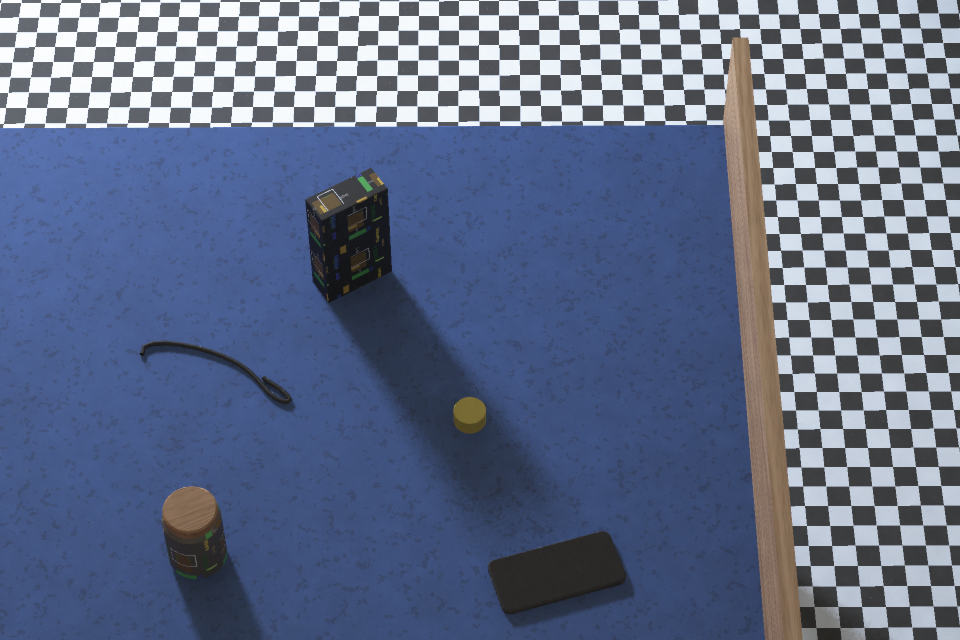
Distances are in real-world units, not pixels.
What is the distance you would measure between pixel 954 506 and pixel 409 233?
124.2 centimetres

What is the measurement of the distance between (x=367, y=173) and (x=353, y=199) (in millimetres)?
43

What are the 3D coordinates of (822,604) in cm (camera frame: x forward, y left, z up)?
(387.6, -52.6, -43.7)

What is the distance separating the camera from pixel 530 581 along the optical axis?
2847 mm

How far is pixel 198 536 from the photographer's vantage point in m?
2.788

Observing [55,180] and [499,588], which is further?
[55,180]

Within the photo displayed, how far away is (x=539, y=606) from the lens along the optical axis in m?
2.834

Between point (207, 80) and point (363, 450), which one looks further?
point (207, 80)

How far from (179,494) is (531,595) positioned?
0.410m

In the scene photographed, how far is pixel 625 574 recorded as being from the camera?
285.3 cm

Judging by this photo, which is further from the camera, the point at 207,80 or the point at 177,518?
the point at 207,80

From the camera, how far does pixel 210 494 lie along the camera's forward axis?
2.806 m

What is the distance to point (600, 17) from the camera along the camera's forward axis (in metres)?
4.608

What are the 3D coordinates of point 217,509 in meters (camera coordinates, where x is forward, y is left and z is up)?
(2.797, 0.291, -0.210)

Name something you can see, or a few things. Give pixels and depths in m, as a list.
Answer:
- jar (194, 532): 2.779 m
- phone (556, 572): 2.854 m

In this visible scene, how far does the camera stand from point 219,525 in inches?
110.45

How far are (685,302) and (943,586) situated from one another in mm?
1024

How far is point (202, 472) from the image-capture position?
2945mm
